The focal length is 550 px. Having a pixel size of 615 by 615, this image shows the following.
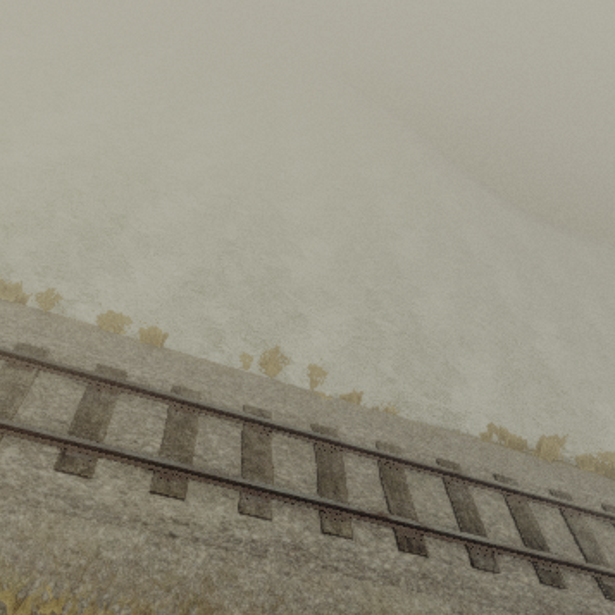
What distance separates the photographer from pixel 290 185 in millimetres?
26023

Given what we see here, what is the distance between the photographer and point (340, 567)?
8.54 metres

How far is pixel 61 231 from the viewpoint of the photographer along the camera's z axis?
1497 centimetres

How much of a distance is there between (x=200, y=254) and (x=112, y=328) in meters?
6.16

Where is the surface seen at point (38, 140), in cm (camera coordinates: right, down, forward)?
(-974, -601, 1958)

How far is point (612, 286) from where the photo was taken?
3323 cm

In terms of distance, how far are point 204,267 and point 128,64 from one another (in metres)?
23.5

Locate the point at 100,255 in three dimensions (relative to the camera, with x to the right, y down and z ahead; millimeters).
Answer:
(-5648, -1395, 14721)

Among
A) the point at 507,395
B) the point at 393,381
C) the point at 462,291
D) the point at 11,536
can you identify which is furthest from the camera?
the point at 462,291

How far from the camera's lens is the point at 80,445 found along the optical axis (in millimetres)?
8141

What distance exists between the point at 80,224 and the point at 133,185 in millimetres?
4170

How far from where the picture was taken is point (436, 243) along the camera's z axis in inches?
1062

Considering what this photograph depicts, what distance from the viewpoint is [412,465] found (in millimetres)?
10996

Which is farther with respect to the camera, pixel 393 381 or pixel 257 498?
pixel 393 381

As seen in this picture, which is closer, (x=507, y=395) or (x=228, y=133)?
(x=507, y=395)

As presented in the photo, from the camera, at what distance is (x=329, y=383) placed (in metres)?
14.0

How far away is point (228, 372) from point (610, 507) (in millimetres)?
9120

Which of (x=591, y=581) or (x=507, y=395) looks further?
(x=507, y=395)

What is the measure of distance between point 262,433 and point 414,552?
3.28 m

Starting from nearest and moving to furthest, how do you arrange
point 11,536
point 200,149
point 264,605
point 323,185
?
point 11,536
point 264,605
point 200,149
point 323,185
